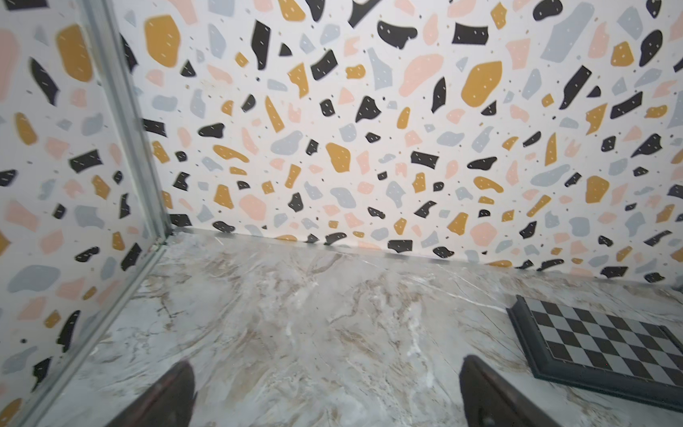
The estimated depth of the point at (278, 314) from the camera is 17.0 in.
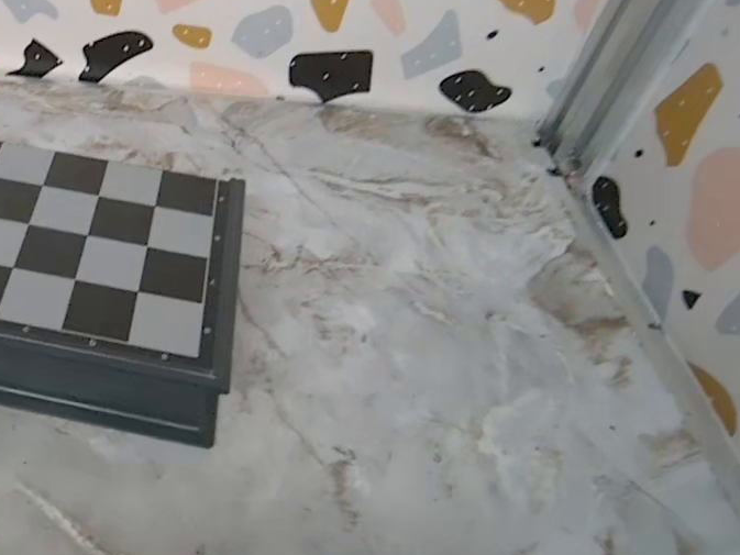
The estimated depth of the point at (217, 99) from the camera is 18.7 in.
